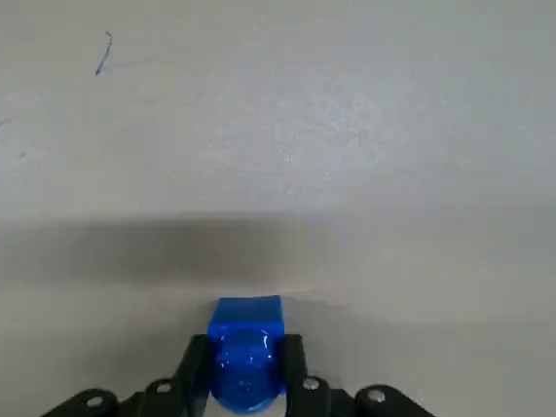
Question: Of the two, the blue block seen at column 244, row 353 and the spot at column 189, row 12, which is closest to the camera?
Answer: blue block seen at column 244, row 353

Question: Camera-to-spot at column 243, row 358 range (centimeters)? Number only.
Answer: 13.4

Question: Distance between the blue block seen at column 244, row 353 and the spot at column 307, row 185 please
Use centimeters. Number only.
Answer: 8.1

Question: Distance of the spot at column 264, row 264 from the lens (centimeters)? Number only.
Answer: 18.0

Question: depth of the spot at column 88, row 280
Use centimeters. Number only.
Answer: 17.7

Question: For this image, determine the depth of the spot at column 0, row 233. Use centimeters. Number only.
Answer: 17.4

